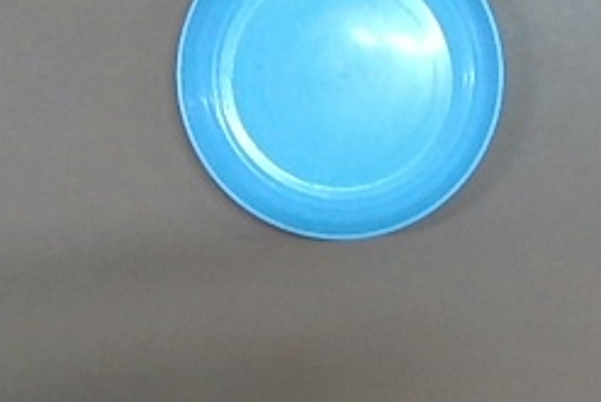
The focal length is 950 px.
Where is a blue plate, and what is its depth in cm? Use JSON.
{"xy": [341, 47], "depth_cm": 58.4}
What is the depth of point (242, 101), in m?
0.590
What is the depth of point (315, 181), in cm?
59.4
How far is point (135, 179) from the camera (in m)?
0.605
